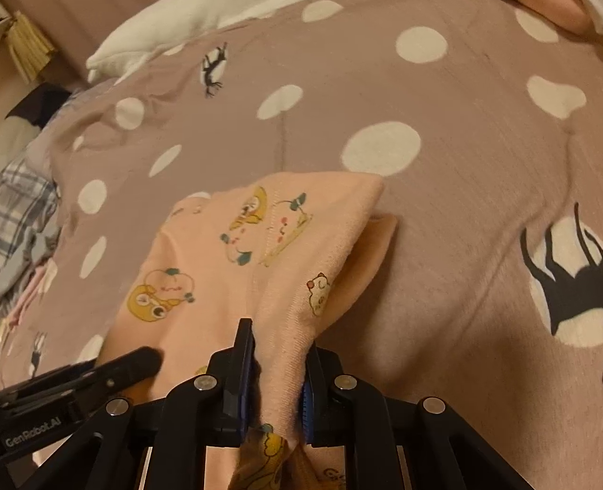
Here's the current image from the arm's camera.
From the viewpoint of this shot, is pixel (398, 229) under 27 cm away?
yep
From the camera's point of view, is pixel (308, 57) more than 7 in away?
yep
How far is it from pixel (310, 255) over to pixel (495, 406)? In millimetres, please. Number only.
107
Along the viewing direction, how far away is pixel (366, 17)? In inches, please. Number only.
12.0
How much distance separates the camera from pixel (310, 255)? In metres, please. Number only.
0.115
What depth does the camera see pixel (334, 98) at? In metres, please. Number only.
0.291
